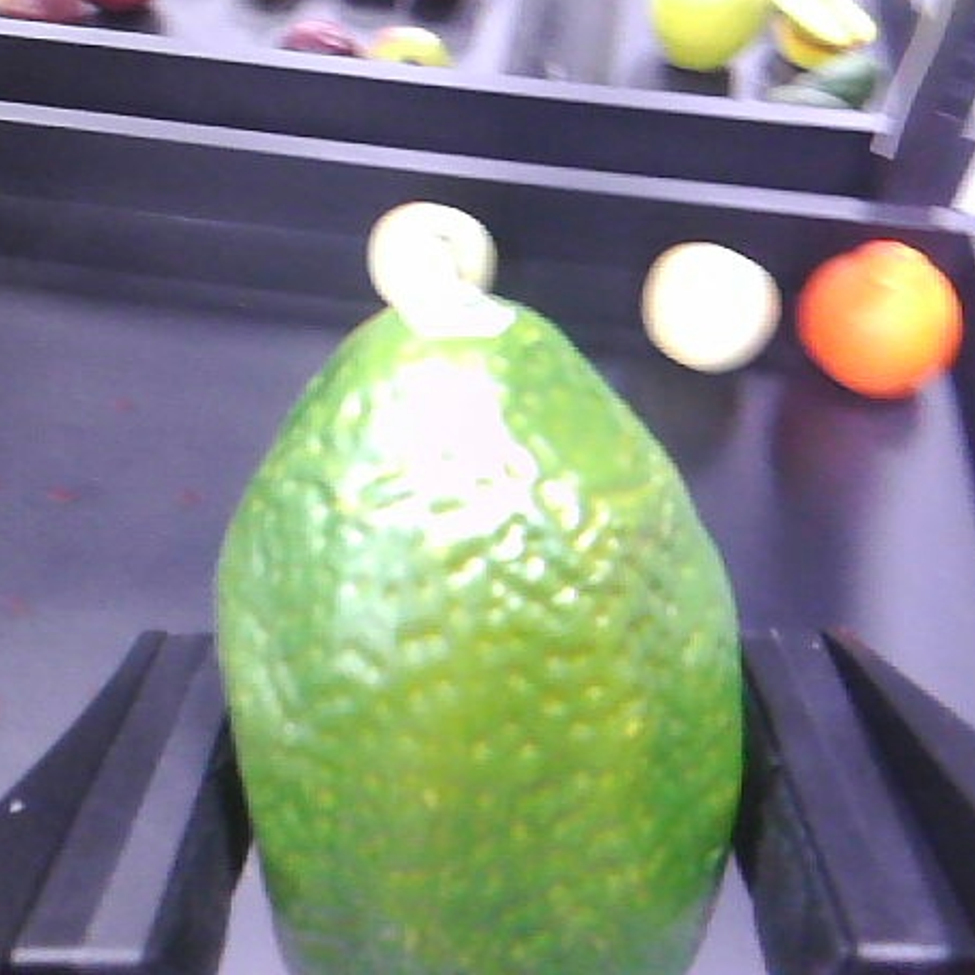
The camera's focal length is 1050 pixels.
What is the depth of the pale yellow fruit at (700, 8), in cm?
94.5
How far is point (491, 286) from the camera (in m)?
0.795
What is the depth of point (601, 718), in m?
0.099
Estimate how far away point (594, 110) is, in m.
0.845
